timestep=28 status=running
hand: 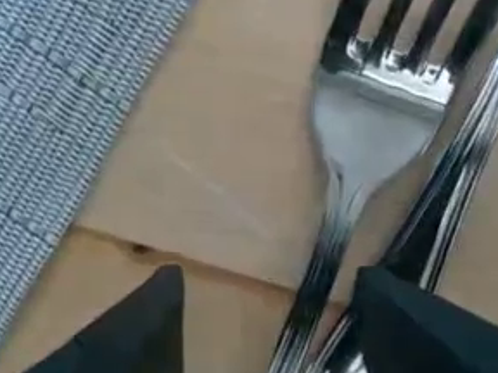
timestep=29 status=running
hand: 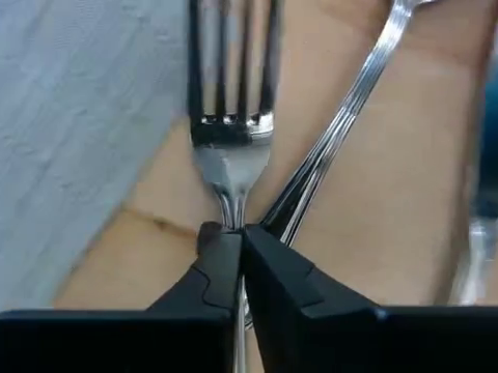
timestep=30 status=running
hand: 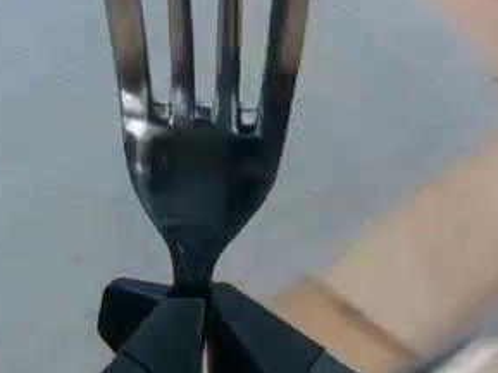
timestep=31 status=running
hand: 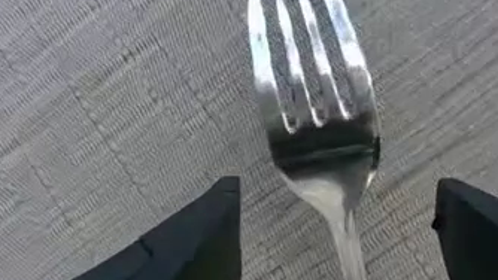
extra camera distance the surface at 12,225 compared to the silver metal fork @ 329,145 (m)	0.04
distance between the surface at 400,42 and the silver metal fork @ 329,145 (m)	0.04
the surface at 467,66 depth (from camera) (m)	0.13
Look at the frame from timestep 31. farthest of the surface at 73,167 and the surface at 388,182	surface at 73,167
